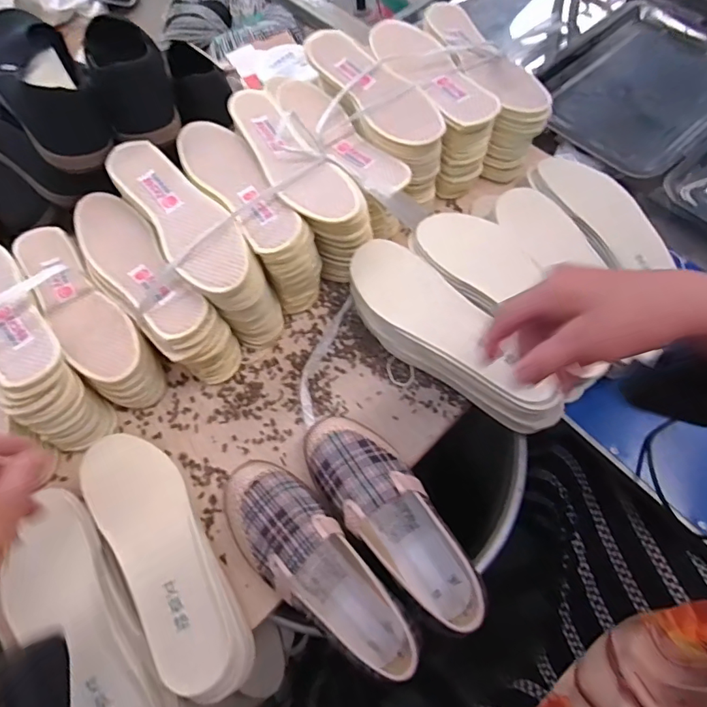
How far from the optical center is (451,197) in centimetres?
66.3

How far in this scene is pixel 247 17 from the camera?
173.7 centimetres

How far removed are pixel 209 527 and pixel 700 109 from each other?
1008mm

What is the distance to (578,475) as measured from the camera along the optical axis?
24.87 inches

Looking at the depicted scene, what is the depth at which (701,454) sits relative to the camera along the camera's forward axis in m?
0.49

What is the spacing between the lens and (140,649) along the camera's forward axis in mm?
412

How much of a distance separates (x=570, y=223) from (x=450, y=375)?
257 mm

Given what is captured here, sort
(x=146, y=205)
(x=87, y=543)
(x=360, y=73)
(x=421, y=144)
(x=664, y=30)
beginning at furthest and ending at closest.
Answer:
(x=664, y=30)
(x=360, y=73)
(x=421, y=144)
(x=146, y=205)
(x=87, y=543)

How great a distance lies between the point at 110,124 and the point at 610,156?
0.66 meters

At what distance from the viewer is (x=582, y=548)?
1.883ft

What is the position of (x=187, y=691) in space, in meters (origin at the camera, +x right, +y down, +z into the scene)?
(-0.134, 0.273, 0.381)

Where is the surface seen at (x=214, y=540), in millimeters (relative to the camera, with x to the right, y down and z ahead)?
(-144, 193, 486)

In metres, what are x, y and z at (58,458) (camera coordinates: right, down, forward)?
(-0.331, 0.118, 0.527)

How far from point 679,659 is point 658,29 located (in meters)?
0.97

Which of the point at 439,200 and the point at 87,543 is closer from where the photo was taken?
the point at 87,543

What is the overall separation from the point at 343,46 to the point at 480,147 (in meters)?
0.23

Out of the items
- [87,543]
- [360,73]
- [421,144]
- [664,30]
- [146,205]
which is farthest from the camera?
[664,30]

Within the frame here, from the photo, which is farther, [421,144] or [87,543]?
[421,144]

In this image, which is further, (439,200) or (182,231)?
(439,200)

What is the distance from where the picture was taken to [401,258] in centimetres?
53.7

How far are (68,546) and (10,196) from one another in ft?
1.50

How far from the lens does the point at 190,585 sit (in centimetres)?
42.1

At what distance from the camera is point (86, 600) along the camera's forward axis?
41.5 centimetres
